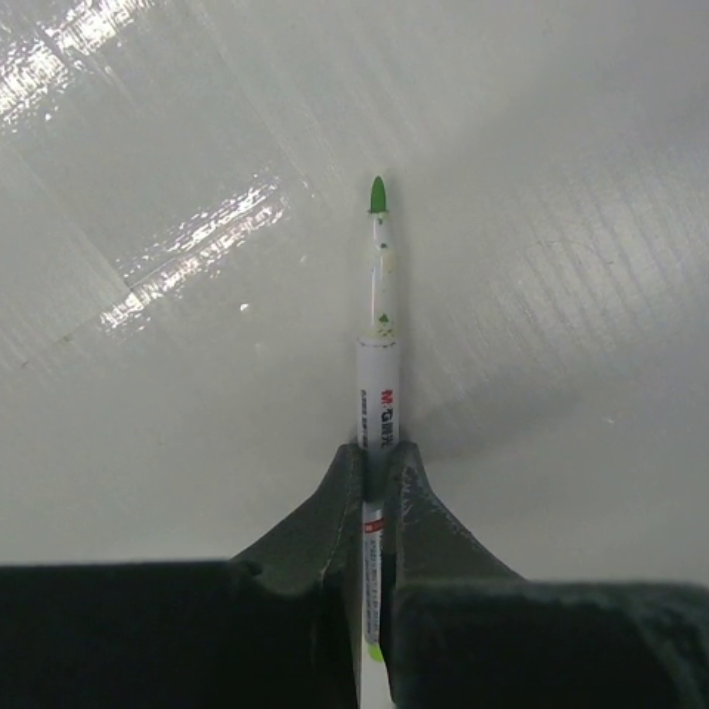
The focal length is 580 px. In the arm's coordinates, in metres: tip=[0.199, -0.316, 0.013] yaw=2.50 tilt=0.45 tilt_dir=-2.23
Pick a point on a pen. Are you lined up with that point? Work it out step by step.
Pen: at (378, 350)
Spot straight below the gripper: (382, 453)
Gap right in the image ≈ -0.001 m
Gap up in the image ≈ 0.029 m
Image right, in the arm's axes = (cos(yaw), sin(yaw)) = (cos(2.50), sin(2.50)) = (-0.801, 0.598)
Image up, in the arm's axes = (-sin(yaw), cos(yaw)) = (-0.598, -0.801)
Move = gap right × image right + gap up × image up = -0.001 × (-0.801, 0.598) + 0.029 × (-0.598, -0.801) = (-0.017, -0.024) m
Target = tip + move = (0.199, -0.316) + (-0.017, -0.024) = (0.182, -0.340) m
Distance to move = √((-0.017)² + (-0.024)²) = 0.029 m
Lined up (within 0.02 m)? 0.029 ≥ 0.02, so no
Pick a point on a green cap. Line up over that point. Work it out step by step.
Green cap: at (378, 192)
Spot straight below the gripper: (382, 453)
Gap right in the image ≈ 0.000 m
Gap up in the image ≈ 0.065 m
Image right, in the arm's axes = (cos(yaw), sin(yaw)) = (cos(2.50), sin(2.50)) = (-0.801, 0.598)
Image up, in the arm's axes = (-sin(yaw), cos(yaw)) = (-0.598, -0.801)
Move = gap right × image right + gap up × image up = 0.000 × (-0.801, 0.598) + 0.065 × (-0.598, -0.801) = (-0.039, -0.052) m
Target = tip + move = (0.199, -0.316) + (-0.039, -0.052) = (0.160, -0.368) m
Distance to move = √((-0.039)² + (-0.052)²) = 0.065 m
Lined up before the move (within 0.02 m)? 0.065 ≥ 0.02, so no
